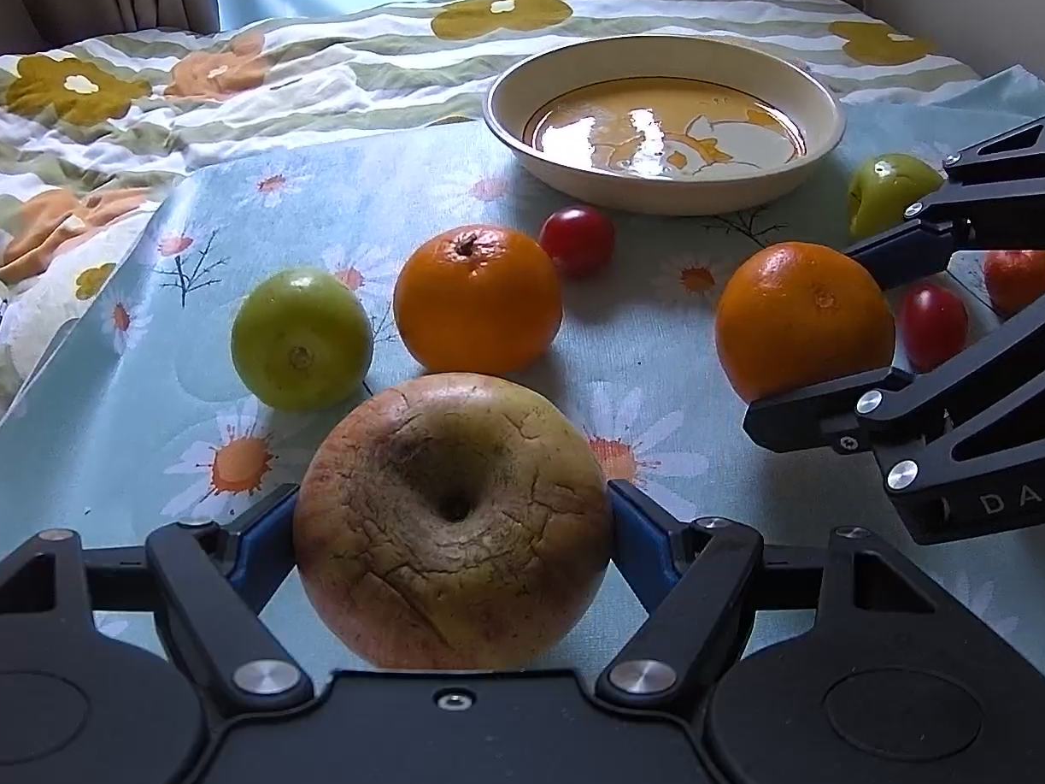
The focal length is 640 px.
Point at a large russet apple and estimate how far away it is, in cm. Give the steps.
Position in the image: (453, 514)
Edge pixels: (294, 521), (610, 521)
Size in the image = 610 - 294 = 316 px
Actual size ~ 6.4 cm
Depth = focal length * actual size / size in the image = 640 * 6.4 / 316 = 13.0 cm
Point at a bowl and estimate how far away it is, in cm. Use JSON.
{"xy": [666, 125], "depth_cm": 34.2}
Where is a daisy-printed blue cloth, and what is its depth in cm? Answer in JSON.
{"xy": [139, 429], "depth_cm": 25.3}
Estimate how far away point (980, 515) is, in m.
0.09
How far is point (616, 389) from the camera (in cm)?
22.5
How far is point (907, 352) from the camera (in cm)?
20.0
